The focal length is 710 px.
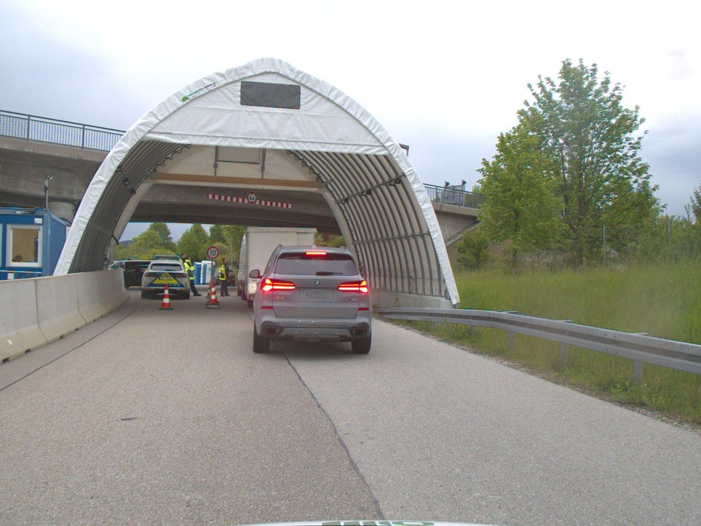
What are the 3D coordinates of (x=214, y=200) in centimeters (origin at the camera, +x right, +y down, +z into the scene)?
(-782, -340, 4048)

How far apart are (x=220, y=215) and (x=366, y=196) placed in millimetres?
23360

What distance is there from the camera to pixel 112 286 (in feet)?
73.2

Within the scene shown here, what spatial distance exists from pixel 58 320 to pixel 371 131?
9627mm

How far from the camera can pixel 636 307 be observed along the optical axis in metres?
12.3

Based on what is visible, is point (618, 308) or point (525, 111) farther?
point (525, 111)

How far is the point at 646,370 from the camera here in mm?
9074

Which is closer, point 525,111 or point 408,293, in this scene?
point 408,293

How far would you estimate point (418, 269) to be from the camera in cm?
2283

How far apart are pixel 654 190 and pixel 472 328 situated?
76.1 ft

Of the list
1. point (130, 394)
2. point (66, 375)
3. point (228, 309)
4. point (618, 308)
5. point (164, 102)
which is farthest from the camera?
point (228, 309)

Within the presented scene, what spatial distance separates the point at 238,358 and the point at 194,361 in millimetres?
769

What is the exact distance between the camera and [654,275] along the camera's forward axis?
14.3 meters

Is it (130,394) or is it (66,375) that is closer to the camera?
(130,394)

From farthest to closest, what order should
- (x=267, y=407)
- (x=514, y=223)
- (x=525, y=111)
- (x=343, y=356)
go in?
1. (x=525, y=111)
2. (x=514, y=223)
3. (x=343, y=356)
4. (x=267, y=407)

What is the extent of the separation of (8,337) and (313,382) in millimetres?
5160

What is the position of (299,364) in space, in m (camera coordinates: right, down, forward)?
(-0.77, 1.44, 10.57)

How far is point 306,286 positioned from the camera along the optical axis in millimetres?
11076

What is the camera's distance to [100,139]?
34.2 metres

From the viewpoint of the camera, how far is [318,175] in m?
29.4

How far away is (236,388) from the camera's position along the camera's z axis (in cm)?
843

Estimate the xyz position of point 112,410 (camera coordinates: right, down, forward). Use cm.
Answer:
(-242, 142, 715)

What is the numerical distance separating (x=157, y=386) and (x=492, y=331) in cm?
930
